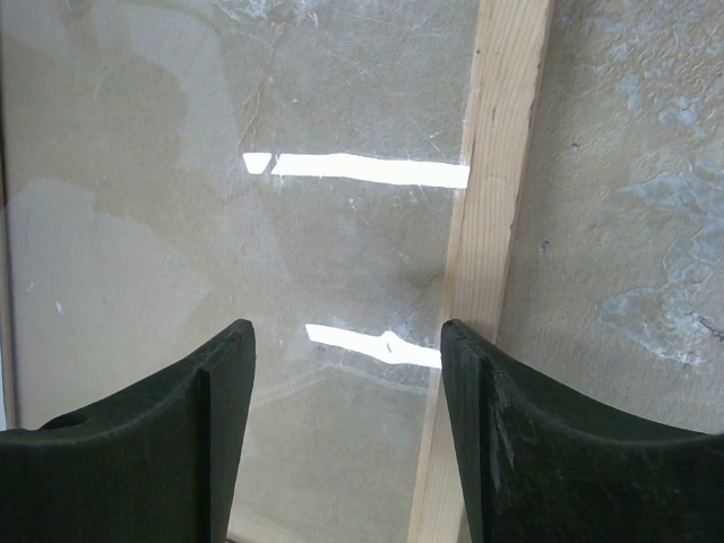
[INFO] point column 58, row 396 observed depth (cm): 27
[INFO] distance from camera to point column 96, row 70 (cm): 21
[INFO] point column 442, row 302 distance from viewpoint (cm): 17
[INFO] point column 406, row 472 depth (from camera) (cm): 20
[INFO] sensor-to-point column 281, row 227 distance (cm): 19
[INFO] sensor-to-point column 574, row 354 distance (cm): 16
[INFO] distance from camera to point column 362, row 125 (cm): 17
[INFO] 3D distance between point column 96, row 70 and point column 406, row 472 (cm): 21
